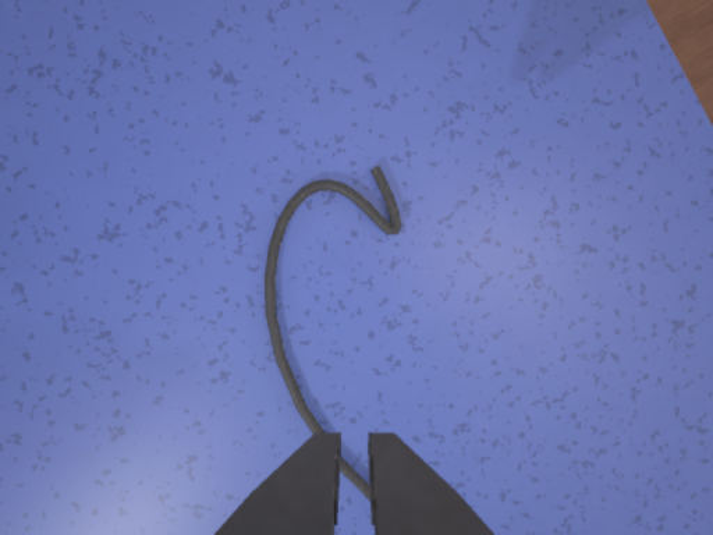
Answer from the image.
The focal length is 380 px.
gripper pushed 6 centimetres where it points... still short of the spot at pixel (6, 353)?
Yes.
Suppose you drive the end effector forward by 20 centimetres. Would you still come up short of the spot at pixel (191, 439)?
No.
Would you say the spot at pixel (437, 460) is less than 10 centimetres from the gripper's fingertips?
No.
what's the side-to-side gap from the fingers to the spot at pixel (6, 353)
Just about 19.3 centimetres to the left.
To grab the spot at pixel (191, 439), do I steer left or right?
Left for the spot at pixel (191, 439).
